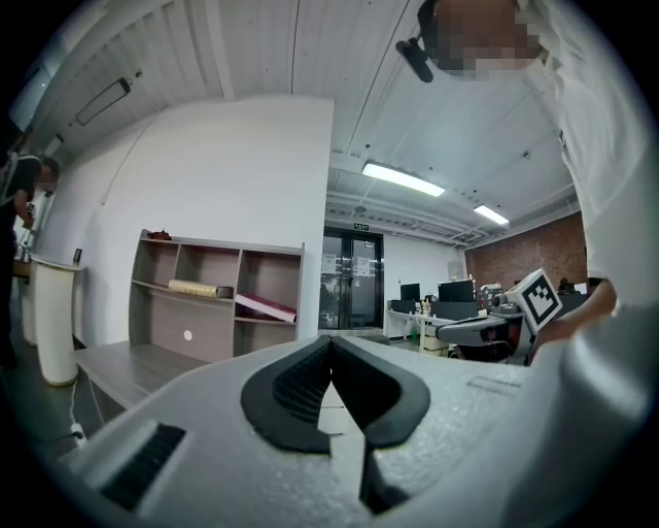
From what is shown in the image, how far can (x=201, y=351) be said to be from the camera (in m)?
0.58

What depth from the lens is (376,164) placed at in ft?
4.92

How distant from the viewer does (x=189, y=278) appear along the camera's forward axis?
2.002 feet

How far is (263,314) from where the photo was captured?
0.67 metres

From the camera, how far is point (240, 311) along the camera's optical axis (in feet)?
1.95

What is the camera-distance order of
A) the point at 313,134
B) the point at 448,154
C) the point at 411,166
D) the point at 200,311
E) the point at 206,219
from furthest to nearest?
the point at 411,166 > the point at 448,154 > the point at 313,134 > the point at 206,219 > the point at 200,311

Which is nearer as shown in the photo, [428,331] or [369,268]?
[428,331]

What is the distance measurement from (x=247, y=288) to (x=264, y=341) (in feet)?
0.87

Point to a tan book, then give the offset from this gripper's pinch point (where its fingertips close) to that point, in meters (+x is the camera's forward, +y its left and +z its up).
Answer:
(194,289), offset (0.378, 0.535, -0.053)

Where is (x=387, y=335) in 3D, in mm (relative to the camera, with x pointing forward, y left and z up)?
(3366, -1368, -1749)

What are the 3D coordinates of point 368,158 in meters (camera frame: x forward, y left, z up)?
(1.904, -0.532, 1.446)

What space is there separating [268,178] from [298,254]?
0.54 metres

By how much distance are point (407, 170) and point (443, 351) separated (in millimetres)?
3085

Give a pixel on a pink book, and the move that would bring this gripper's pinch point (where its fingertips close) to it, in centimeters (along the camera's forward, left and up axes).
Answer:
(267, 304), offset (45.8, 25.1, -11.2)

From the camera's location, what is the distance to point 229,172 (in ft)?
2.55

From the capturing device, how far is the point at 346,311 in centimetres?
341.6

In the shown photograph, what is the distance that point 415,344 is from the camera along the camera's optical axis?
9.807 feet

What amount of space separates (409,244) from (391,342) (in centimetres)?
261.8
